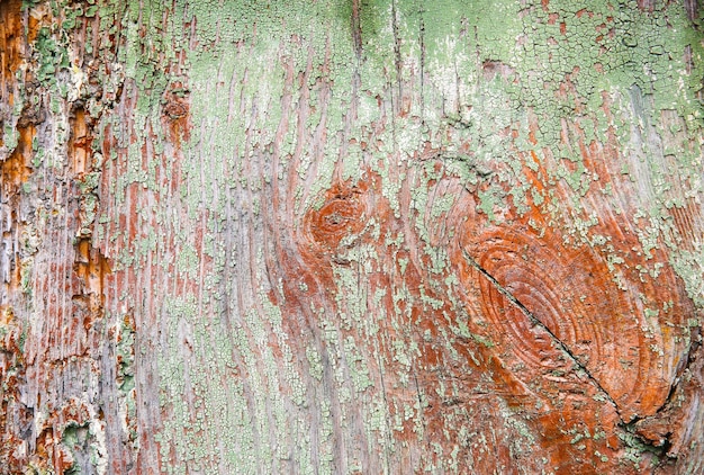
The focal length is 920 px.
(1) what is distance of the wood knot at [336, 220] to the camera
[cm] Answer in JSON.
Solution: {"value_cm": 21.7}
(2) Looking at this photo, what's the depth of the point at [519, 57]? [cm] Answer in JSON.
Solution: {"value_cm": 21.6}
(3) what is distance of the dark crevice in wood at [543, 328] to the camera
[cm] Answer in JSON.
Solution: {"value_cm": 20.9}
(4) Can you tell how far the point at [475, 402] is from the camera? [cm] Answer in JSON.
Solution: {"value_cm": 21.5}
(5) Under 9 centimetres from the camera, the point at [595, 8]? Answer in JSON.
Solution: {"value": false}
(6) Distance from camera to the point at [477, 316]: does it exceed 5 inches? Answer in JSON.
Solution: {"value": true}
